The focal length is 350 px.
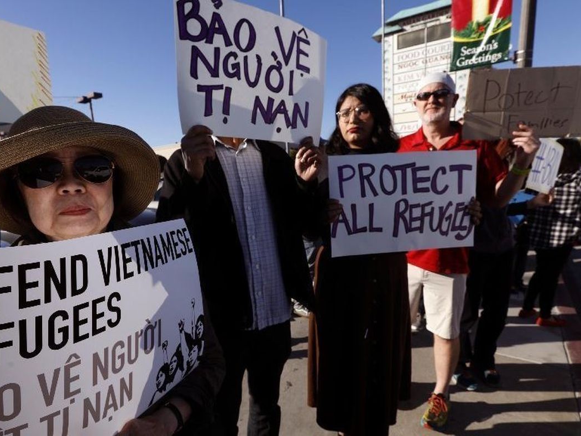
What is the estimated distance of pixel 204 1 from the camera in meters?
1.42

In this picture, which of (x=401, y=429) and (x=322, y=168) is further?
(x=401, y=429)

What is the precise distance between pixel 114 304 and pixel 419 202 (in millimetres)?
1724

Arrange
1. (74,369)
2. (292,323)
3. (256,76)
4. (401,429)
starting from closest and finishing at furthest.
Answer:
1. (74,369)
2. (256,76)
3. (401,429)
4. (292,323)

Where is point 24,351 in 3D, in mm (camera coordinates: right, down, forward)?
(-566, 282, 701)

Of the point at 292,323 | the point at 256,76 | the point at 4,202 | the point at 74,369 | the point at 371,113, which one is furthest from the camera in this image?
the point at 292,323

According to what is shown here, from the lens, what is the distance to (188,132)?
1463 mm

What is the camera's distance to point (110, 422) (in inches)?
32.8

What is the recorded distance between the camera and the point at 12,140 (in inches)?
32.2

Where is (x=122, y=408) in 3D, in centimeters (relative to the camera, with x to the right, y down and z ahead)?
(-43, 48, 86)

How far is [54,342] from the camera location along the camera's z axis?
0.74 metres

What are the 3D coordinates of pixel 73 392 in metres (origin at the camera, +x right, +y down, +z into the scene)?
(-0.50, 0.40, 0.76)

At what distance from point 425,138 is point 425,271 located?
851mm

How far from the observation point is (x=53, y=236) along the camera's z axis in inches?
36.8

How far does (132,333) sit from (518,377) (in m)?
3.31

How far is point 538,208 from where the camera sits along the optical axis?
411 centimetres

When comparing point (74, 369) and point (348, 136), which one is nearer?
point (74, 369)

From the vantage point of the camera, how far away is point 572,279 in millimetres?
5883

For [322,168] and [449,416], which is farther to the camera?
[449,416]

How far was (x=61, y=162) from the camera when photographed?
89cm

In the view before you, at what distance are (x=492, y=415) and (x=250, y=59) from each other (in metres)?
2.82

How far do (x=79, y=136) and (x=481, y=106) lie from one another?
2130mm

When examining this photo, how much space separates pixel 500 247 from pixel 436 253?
95cm
